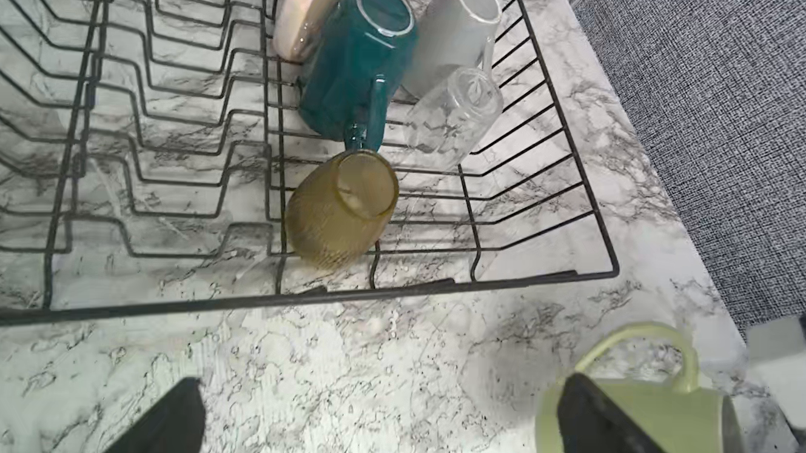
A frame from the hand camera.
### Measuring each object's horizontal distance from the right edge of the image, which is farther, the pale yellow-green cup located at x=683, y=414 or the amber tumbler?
the amber tumbler

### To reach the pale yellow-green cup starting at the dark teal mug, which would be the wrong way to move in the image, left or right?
left

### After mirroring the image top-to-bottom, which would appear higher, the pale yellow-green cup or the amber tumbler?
the pale yellow-green cup

